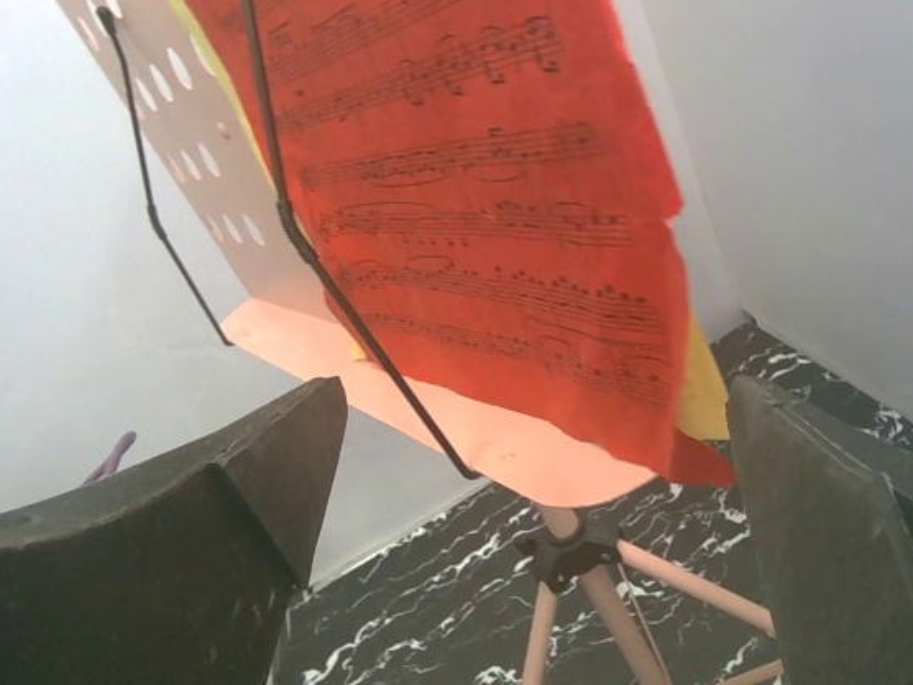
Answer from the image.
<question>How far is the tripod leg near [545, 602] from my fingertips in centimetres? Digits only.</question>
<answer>35.1</answer>
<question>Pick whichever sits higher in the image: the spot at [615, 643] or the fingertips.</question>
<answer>the fingertips</answer>
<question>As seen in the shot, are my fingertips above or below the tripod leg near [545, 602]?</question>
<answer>above</answer>
